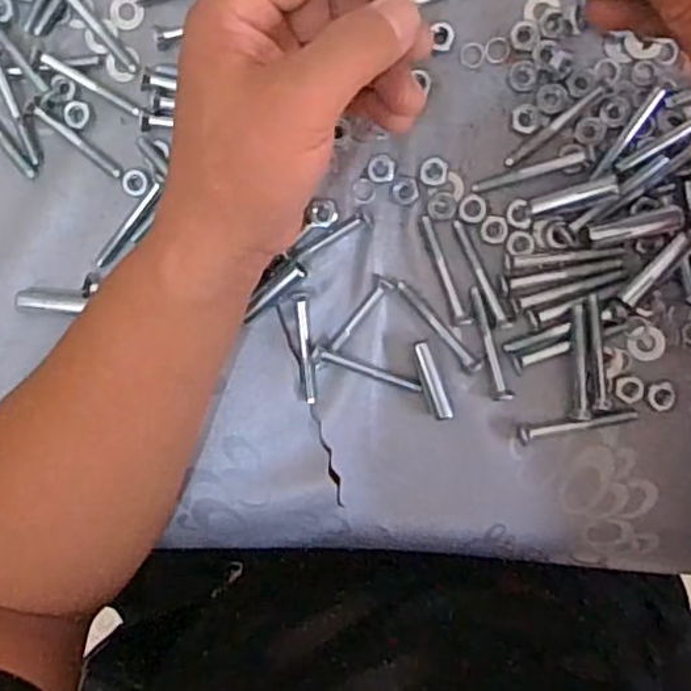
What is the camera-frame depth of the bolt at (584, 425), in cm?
35.6
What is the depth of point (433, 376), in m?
0.356
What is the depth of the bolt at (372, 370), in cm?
36.1
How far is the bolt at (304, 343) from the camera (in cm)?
36.6
